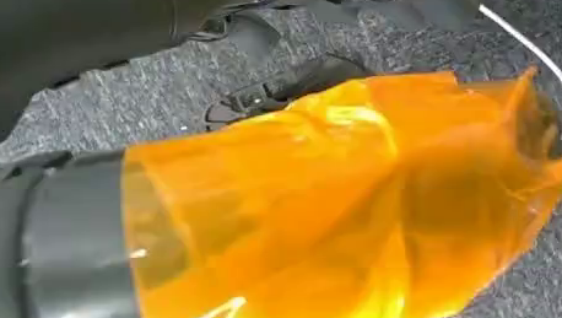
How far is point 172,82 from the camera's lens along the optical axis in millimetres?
651

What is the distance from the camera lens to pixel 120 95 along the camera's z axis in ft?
2.21

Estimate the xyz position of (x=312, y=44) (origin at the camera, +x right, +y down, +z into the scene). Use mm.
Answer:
(38, -133, 612)

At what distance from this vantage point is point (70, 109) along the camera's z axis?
27.62 inches

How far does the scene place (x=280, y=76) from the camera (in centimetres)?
62.1

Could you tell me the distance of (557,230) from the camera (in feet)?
1.97

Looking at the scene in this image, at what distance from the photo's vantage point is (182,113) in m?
0.66

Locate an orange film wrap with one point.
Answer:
(331, 225)

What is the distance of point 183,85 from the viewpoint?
2.124ft

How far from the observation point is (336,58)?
609 millimetres

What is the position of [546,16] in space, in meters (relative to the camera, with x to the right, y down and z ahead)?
(0.286, -0.154, 0.532)
